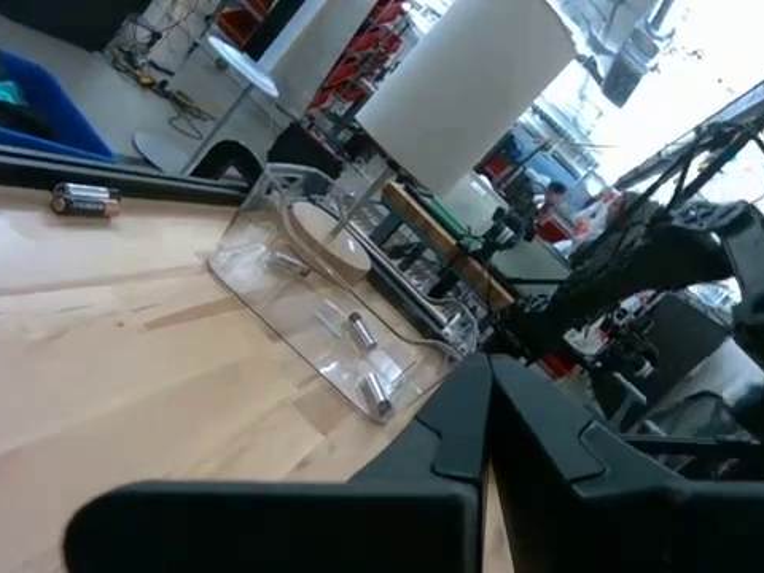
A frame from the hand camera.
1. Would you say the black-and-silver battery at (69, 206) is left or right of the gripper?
Left
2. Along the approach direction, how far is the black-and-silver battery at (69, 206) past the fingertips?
Approximately 27.4 cm
